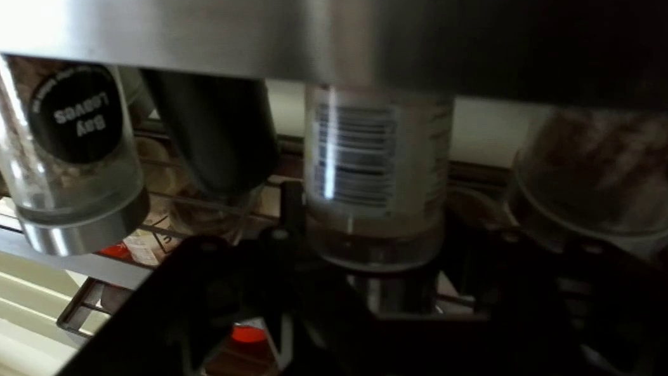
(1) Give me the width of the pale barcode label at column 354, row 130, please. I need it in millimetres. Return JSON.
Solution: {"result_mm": 22}
